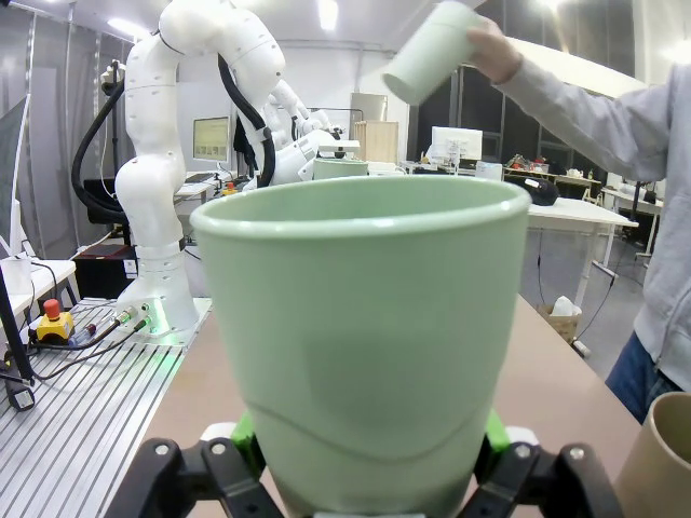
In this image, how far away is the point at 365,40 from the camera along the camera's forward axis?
4.875 meters

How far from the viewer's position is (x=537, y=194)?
1895 mm

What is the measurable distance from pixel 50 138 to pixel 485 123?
5.924 meters

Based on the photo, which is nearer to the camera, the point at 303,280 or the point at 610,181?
the point at 303,280

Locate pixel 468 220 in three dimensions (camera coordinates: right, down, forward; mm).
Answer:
(20, -8, 61)

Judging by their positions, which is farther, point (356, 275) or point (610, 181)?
point (610, 181)

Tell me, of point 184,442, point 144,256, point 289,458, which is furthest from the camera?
point 144,256

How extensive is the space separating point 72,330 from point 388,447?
970 mm

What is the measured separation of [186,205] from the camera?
236.0cm

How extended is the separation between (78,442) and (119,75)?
7.445 ft

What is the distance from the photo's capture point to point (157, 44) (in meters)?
0.583

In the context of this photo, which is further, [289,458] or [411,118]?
[411,118]

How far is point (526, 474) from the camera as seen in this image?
0.271 feet

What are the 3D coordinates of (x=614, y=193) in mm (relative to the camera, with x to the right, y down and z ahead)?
(4049, -1173, 4760)

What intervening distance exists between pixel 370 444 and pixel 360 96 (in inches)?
226.03

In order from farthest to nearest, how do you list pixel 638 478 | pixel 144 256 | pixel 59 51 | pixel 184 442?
pixel 59 51 > pixel 144 256 > pixel 184 442 > pixel 638 478

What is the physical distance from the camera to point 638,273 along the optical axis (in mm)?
3686

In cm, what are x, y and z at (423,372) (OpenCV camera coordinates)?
(1.5, 1.9, 7.0)

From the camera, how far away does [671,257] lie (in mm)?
421

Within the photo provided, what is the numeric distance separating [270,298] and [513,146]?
657.4cm

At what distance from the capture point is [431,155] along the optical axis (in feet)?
16.834

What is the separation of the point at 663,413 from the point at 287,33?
5.720 meters

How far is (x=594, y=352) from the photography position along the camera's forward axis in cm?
216.9
